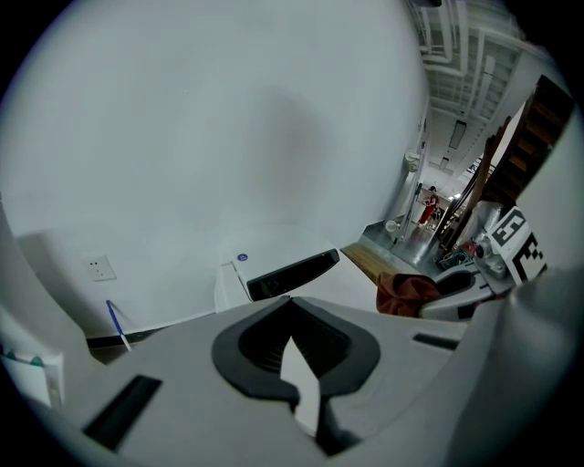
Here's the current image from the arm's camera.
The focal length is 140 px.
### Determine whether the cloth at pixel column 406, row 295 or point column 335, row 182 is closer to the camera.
cloth at pixel column 406, row 295

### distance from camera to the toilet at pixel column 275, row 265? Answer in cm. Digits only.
28.1

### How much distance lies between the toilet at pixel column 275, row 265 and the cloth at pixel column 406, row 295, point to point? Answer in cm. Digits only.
23.1

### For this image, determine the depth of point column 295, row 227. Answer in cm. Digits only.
50.1

